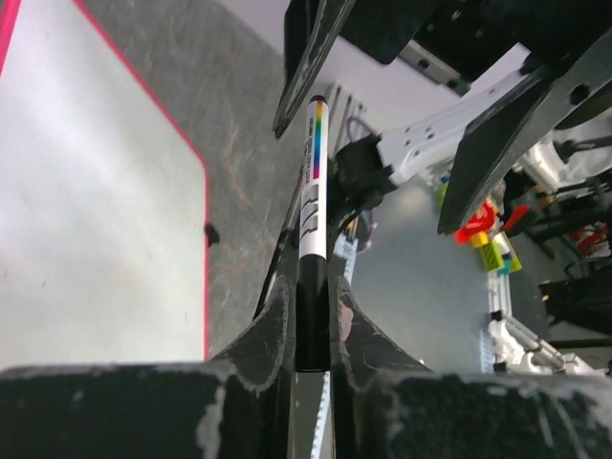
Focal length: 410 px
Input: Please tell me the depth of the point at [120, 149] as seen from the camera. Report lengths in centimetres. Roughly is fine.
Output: 34 cm.
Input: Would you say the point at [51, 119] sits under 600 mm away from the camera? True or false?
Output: True.
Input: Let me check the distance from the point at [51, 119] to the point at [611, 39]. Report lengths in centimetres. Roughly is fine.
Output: 30 cm.
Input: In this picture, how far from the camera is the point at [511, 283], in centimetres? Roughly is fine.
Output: 99 cm.
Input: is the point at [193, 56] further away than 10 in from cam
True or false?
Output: True.
